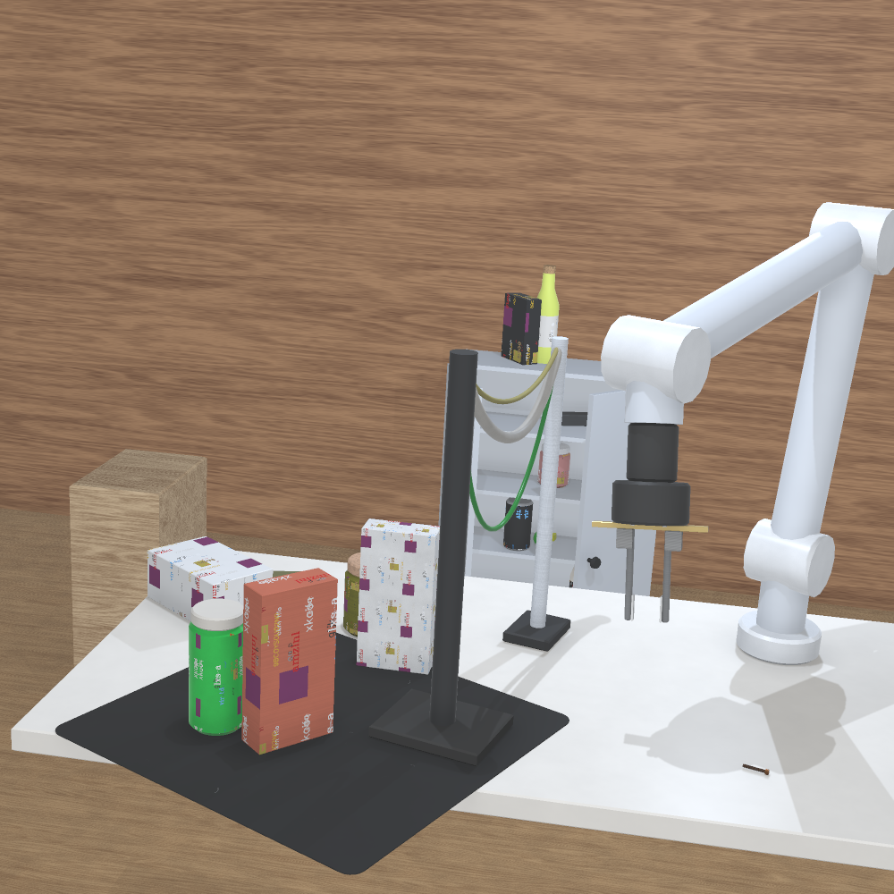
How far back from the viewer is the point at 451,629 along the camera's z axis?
140.7 cm

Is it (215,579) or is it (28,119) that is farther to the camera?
(28,119)

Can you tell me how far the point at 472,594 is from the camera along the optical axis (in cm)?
184.9

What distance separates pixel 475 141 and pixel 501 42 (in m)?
0.275

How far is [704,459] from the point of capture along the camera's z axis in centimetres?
377.7

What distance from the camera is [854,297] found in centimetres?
161.5

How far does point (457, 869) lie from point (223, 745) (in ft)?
3.850

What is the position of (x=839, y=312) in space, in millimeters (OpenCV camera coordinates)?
(486, -167, 1619)

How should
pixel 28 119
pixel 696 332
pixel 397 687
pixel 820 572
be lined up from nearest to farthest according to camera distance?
pixel 696 332, pixel 397 687, pixel 820 572, pixel 28 119

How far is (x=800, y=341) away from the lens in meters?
3.641

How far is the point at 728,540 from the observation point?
12.555 ft

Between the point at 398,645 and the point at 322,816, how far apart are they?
1.112ft

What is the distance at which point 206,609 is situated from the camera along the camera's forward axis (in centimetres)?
140.1

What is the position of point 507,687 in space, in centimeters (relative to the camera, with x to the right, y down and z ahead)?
(7.3, 29.0, 157.2)

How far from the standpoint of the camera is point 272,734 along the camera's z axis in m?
1.388

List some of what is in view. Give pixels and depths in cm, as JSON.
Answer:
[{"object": "jar", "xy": [215, 667], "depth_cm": 139.1}]

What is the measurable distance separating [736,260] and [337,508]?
140.0cm

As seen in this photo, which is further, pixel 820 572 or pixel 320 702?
pixel 820 572
